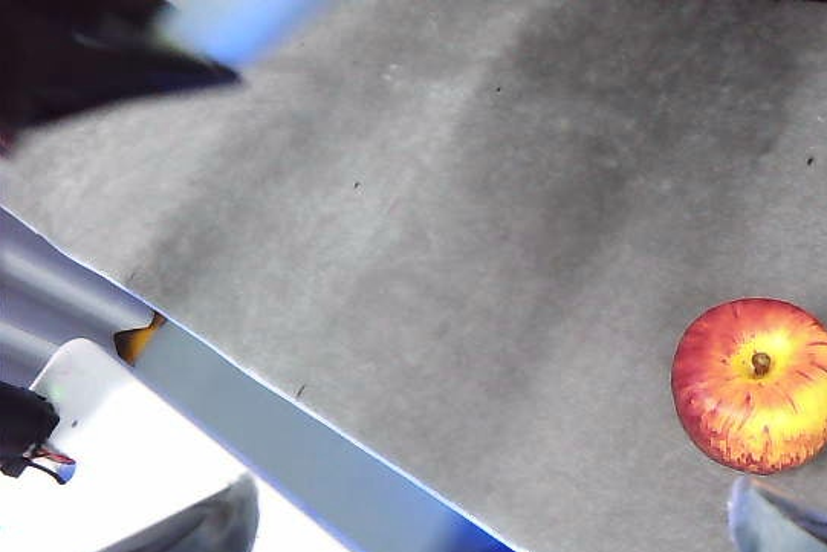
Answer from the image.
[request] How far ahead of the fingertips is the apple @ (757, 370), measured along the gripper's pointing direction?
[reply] 14.6 cm.
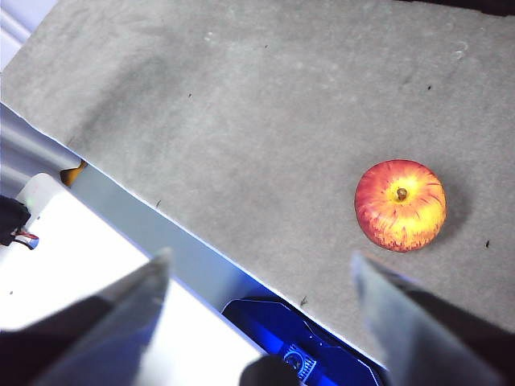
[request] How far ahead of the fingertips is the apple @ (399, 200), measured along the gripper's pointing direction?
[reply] 14.2 cm.
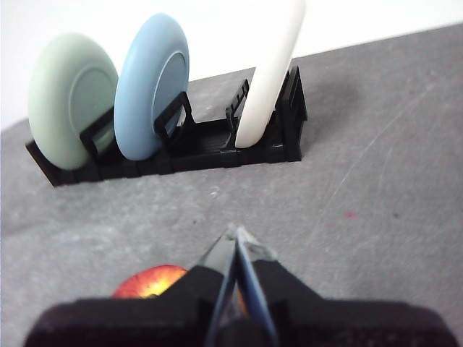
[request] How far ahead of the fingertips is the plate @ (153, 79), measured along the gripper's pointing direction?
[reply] 27.6 cm.
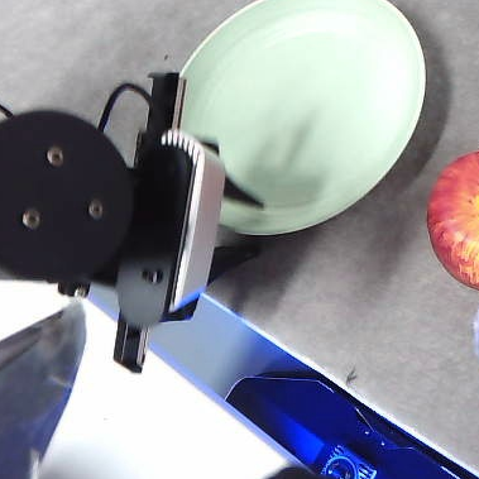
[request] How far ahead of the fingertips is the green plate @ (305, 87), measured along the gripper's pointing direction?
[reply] 31.8 cm.
